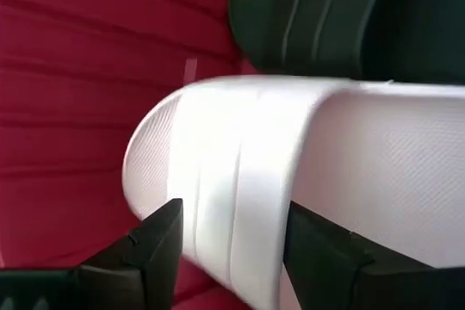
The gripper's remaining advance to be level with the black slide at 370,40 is 0.056 m.
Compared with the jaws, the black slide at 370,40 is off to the right.
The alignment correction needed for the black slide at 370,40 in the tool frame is 0.077 m right and 0.064 m up.
